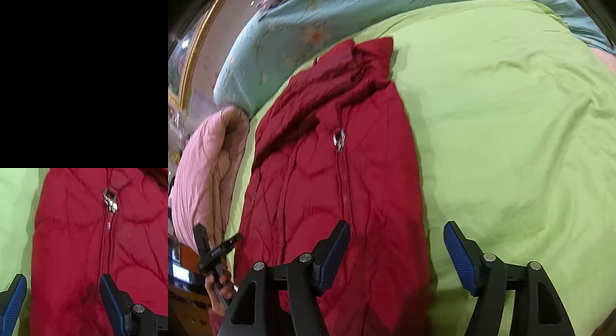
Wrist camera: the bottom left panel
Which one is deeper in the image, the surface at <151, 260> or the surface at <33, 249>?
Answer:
the surface at <151, 260>
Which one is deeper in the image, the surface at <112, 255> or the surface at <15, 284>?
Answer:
the surface at <112, 255>
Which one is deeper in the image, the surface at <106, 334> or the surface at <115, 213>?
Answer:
the surface at <115, 213>
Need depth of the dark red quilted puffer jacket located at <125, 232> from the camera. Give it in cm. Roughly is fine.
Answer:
18cm
